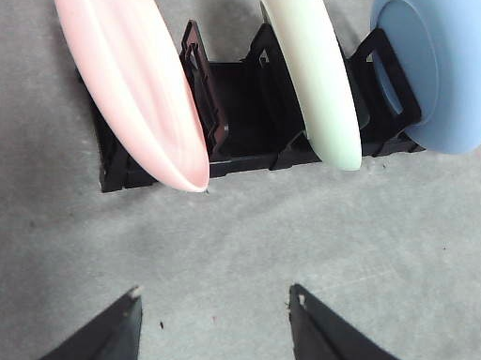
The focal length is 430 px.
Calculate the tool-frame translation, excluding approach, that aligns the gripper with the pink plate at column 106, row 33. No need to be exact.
0.06 m left, 0.07 m up
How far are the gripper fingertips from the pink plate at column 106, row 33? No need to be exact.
0.16 m
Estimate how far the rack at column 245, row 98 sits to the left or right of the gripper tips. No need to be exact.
0.03 m right
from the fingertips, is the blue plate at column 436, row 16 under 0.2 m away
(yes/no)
No
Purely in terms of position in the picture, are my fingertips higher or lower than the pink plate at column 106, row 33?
Lower
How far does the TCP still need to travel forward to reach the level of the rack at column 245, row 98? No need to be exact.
0.33 m
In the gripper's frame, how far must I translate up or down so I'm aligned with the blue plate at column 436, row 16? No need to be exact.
0.09 m up
